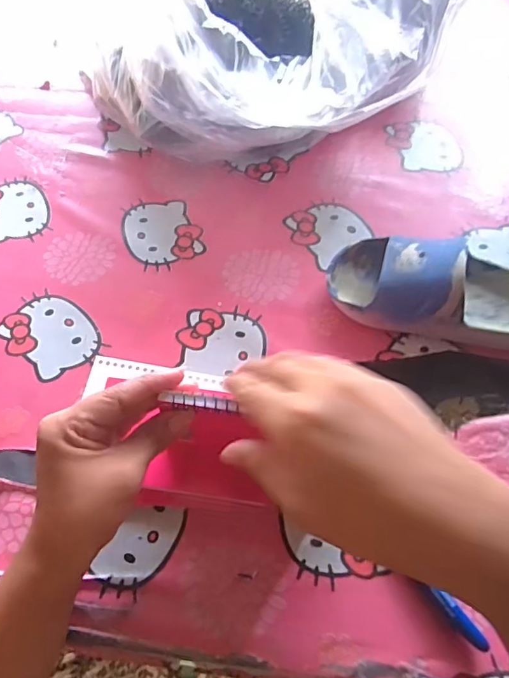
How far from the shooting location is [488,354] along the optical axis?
433mm

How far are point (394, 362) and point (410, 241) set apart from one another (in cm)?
10.1

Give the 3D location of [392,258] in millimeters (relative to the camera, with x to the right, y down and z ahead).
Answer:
(107, -65, 427)

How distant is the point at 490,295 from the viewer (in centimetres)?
45.6

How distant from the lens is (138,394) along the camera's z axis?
0.285 metres

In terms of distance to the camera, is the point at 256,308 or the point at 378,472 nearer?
the point at 378,472

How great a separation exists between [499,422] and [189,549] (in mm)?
249

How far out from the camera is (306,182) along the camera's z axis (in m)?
0.524

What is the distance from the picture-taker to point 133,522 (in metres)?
0.341

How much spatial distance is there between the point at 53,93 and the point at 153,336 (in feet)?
1.211

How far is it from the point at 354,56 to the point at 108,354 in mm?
352

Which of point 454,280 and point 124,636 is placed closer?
point 124,636

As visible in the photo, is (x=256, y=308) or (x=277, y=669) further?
(x=256, y=308)

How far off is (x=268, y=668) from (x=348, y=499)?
0.173 meters

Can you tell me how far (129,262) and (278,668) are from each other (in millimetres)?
336

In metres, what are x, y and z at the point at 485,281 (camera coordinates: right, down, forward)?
(0.192, -0.049, 0.461)

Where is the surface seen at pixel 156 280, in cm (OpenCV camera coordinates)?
(-9.3, -5.4, 44.9)

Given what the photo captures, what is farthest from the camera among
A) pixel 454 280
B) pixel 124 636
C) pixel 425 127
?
pixel 425 127

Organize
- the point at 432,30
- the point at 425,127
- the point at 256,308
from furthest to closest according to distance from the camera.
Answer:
the point at 425,127 > the point at 432,30 > the point at 256,308

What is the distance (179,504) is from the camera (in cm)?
34.9

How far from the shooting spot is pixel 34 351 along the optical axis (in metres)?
0.400

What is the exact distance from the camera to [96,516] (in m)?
0.264

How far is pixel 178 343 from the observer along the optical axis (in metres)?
0.416
